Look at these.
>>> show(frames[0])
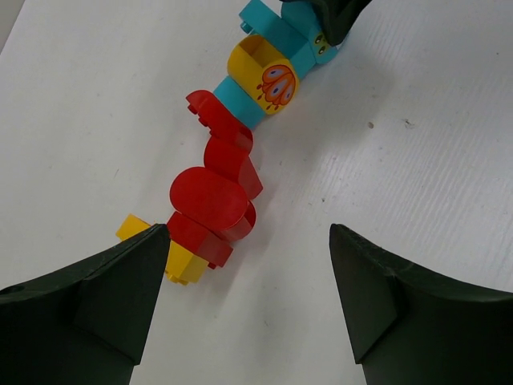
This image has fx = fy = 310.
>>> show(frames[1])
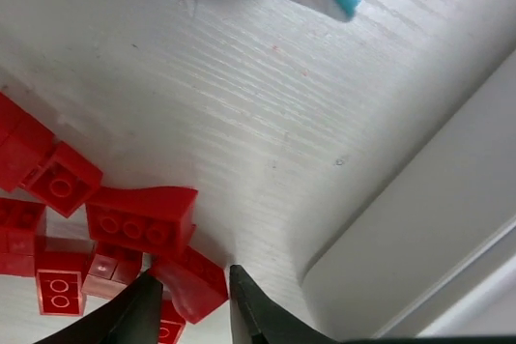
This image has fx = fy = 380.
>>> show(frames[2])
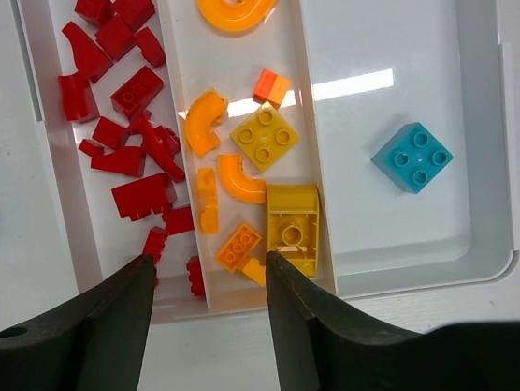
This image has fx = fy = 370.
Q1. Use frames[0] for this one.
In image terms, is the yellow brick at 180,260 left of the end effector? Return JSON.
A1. {"value": true}

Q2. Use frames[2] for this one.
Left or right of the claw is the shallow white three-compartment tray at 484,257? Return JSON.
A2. {"value": "right"}

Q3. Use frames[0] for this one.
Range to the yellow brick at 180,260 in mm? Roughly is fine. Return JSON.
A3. {"value_mm": 214}

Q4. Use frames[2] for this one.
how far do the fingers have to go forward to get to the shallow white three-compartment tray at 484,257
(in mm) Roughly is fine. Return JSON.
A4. {"value_mm": 46}

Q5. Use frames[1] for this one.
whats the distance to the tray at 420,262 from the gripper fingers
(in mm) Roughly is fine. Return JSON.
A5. {"value_mm": 78}

